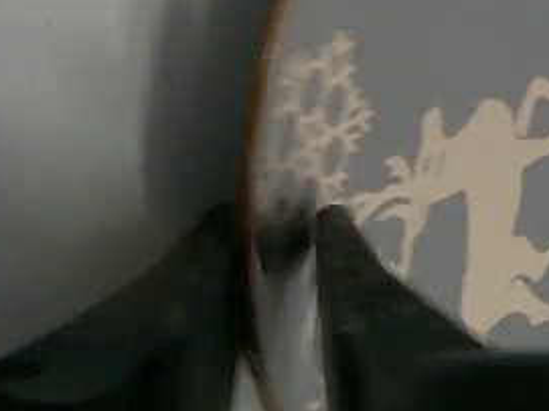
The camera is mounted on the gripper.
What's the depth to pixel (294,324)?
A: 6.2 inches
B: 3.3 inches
A
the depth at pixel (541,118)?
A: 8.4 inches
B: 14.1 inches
A
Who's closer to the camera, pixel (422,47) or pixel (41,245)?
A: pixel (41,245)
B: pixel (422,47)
A
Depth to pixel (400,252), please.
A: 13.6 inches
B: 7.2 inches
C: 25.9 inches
B
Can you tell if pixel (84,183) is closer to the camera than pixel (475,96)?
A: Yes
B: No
A
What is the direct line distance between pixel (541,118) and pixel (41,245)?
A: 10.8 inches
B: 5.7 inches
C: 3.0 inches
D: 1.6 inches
B
